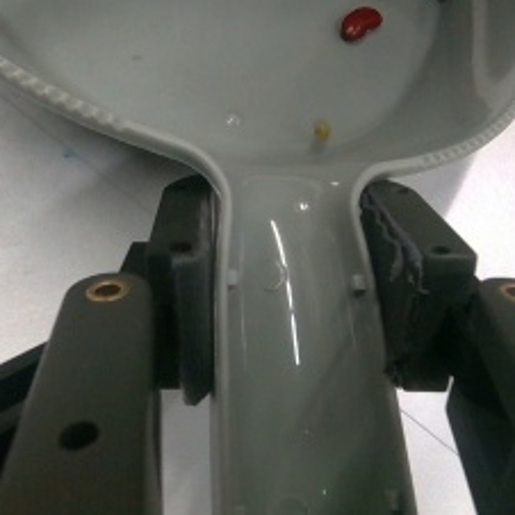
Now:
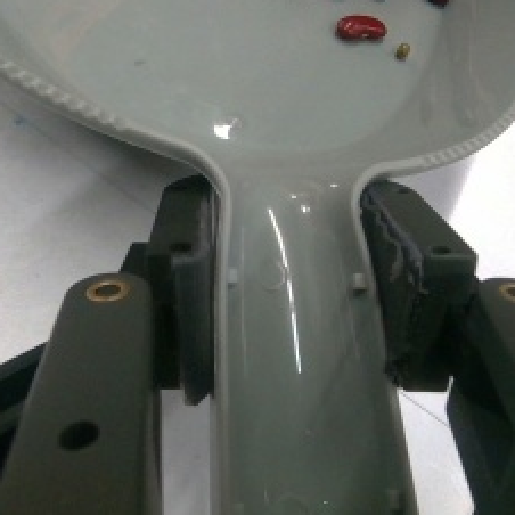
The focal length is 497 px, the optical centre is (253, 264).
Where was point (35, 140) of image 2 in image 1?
[83, 173]
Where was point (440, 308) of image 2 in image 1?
on the gripper
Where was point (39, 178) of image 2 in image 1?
[88, 215]
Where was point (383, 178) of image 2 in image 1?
on the gripper
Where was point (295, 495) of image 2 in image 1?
moved
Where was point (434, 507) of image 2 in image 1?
out of view
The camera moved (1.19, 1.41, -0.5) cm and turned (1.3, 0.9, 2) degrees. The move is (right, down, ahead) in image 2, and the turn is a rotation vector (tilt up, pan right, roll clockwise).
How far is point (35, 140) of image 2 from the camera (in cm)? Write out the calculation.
In image 1: (83, 173)
Lens distortion: small
Corrected for the turn = (83, 173) rotated by (-1.3, -0.9, -2) degrees = (72, 190)
Parallax in y = 190 - 140 = 50 px
Pixels from centre = 190 - 264 = -74 px
Depth = (focal length * move down - pixels from centre * move ahead) / parallax = (497 * 1.41 - (-74) * (-0.5)) / 50 = (700.77 - 37) / 50 = 663.77 / 50 = 13.3 cm
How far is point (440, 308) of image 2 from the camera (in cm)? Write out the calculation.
In image 1: it moves with the camera, so can't triangulate
Depth ≈ 8.1 cm
